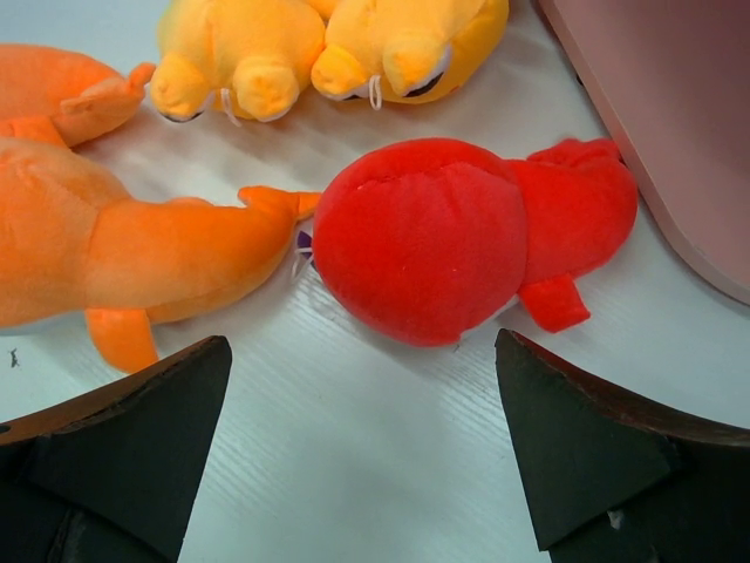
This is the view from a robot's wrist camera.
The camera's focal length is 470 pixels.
**Question:** I want to know the distance between the gripper fingertips and the yellow-orange plush located at 110,255. Measure in centimeters. Digits only.
**Answer:** 16.4

